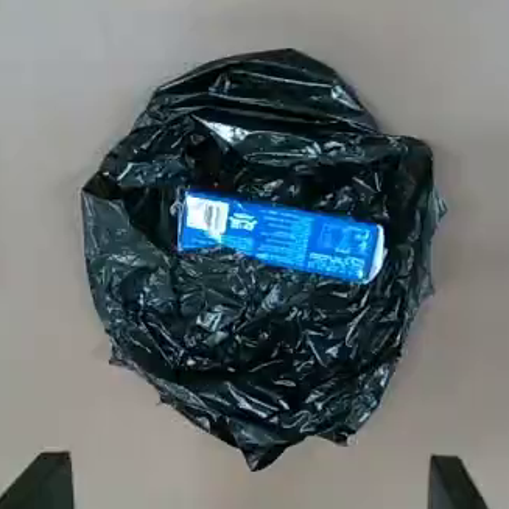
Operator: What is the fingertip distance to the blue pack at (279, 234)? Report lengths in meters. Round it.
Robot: 0.39 m.
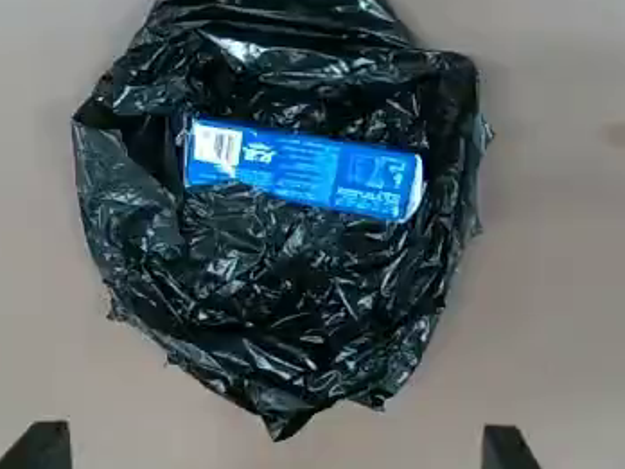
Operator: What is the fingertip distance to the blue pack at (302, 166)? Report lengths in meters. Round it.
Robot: 0.39 m.
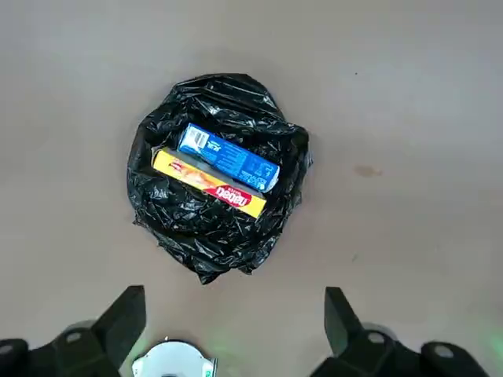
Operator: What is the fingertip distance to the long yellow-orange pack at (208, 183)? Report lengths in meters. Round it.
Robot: 0.36 m.
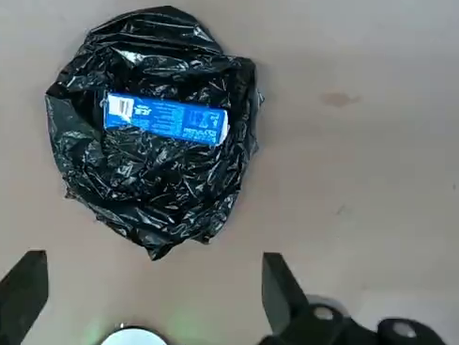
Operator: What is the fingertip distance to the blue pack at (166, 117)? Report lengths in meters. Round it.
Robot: 0.39 m.
